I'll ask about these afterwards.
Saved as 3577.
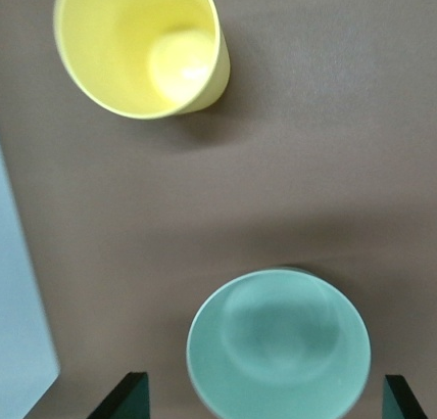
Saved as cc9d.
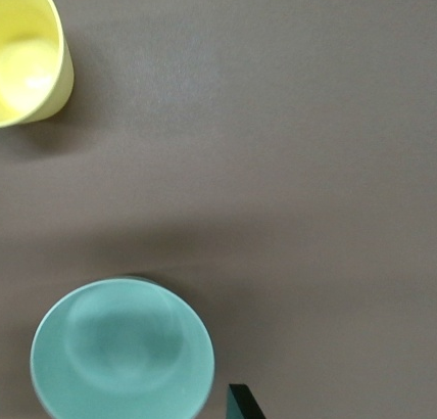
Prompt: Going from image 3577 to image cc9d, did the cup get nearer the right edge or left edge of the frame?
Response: Left edge

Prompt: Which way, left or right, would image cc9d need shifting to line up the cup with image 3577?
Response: Right

